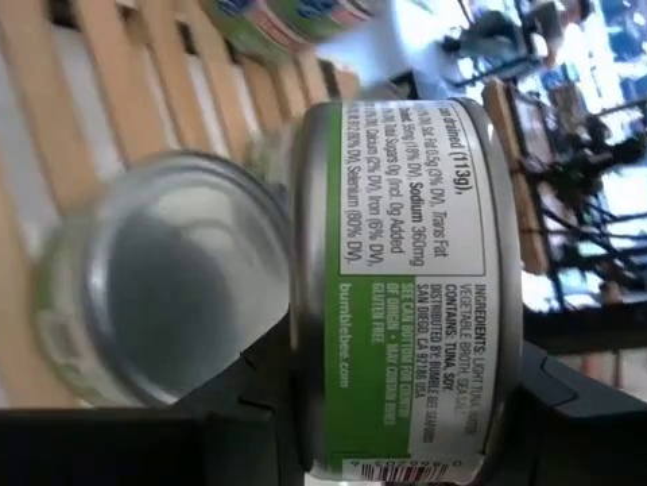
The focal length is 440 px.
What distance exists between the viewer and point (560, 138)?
2043 mm

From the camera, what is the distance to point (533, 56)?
3136mm

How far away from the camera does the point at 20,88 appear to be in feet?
0.447

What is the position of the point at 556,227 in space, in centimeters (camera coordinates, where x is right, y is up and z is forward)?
(95.2, 6.4, 175.1)

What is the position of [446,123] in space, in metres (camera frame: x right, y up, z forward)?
(0.023, 0.022, 0.079)

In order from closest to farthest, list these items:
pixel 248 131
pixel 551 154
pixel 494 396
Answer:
1. pixel 494 396
2. pixel 248 131
3. pixel 551 154

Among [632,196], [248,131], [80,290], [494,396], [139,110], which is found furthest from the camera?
[632,196]

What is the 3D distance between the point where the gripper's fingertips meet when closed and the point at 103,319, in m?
0.072

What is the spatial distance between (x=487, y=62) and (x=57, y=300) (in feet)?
12.096

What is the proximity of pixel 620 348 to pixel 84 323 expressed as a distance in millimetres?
471

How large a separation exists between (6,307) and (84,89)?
78 millimetres

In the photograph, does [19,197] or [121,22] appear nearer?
[19,197]

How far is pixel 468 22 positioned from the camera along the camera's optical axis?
3.299 meters

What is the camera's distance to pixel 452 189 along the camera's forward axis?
2.80 inches

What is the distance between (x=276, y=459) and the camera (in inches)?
2.37

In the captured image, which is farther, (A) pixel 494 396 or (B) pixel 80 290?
(B) pixel 80 290

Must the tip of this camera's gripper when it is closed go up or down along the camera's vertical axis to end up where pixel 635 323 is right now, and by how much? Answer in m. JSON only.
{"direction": "down", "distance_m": 0.057}

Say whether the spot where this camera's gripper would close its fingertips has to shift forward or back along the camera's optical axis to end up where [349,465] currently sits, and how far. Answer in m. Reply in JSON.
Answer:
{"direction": "back", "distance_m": 0.039}

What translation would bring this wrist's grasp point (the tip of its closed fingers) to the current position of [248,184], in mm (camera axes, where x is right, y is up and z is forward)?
(-39, 40, 43)

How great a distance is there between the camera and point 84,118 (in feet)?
0.494

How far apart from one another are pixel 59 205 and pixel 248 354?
0.098 metres

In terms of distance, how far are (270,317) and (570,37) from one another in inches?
147.77

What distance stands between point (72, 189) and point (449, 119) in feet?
0.396

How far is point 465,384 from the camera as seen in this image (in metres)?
0.064

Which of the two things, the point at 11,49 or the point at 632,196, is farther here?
the point at 632,196

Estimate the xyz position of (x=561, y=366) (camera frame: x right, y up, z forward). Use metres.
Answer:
(0.038, -0.020, 0.069)

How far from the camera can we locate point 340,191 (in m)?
0.071
